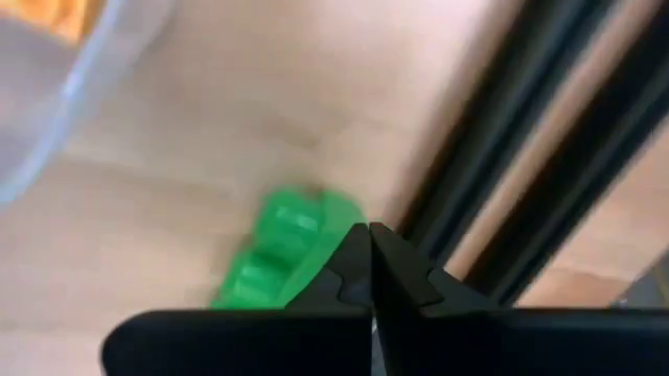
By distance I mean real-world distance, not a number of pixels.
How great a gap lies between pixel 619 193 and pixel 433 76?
12.9 centimetres

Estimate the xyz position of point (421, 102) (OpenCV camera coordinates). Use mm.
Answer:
(34, -34, 132)

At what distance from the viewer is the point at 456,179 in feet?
0.436

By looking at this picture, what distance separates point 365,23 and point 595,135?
0.106m

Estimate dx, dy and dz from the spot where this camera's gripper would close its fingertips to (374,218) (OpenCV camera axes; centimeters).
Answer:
(0.8, -0.4, 4.8)

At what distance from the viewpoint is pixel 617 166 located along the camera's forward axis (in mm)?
141

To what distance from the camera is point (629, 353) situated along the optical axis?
3.5cm

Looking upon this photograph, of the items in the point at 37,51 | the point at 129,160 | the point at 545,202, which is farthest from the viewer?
the point at 545,202

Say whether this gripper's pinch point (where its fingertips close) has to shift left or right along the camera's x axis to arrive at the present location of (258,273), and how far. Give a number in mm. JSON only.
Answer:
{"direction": "left", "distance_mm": 44}

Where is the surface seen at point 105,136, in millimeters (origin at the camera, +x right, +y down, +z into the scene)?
(-82, -19, 119)

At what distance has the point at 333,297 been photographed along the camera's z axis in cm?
6.2

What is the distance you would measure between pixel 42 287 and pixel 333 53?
160 mm

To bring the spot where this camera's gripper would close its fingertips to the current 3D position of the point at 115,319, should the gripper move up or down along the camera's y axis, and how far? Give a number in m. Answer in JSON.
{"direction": "down", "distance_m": 0.045}

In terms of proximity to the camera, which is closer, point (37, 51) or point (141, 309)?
point (37, 51)

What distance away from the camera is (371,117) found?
13.2 cm

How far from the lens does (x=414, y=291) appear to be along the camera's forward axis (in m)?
0.064

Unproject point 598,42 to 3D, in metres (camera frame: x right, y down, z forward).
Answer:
(0.101, -0.056, 0.129)

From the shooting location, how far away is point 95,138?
0.119m

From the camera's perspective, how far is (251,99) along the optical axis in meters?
0.121

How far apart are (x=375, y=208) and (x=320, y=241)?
0.032 m

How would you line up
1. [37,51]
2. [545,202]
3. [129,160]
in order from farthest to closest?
[545,202] → [129,160] → [37,51]

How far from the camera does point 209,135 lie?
125 mm

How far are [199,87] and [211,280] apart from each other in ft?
0.299

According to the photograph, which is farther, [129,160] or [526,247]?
[526,247]

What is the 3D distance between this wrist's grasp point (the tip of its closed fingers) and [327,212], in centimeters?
3.8

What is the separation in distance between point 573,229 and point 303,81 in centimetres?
13.9
